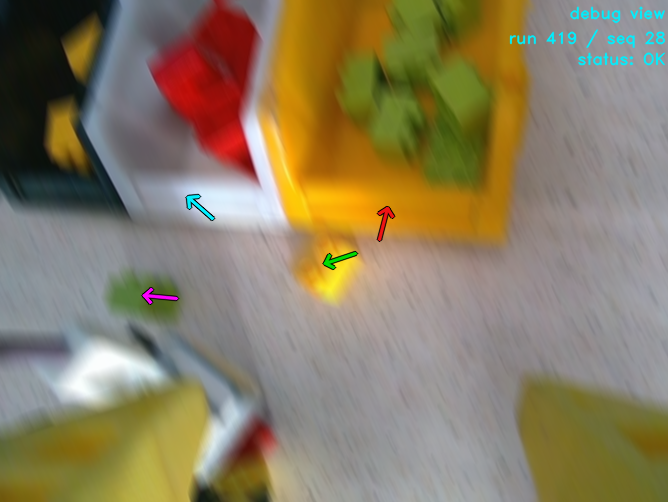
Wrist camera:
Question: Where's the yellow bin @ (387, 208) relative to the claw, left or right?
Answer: Pretty sure it's right.

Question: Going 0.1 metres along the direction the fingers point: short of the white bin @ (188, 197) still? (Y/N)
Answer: Y

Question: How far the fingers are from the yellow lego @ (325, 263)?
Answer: Close to 0.149 metres.

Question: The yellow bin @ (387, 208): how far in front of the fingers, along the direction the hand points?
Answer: Looks like 0.142 metres.

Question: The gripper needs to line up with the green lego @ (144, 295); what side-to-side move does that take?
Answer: Roughly 0.135 metres left for the green lego @ (144, 295).

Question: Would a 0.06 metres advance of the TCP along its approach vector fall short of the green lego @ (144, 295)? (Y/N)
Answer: Y

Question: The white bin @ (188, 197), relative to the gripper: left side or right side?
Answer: Left, I think.

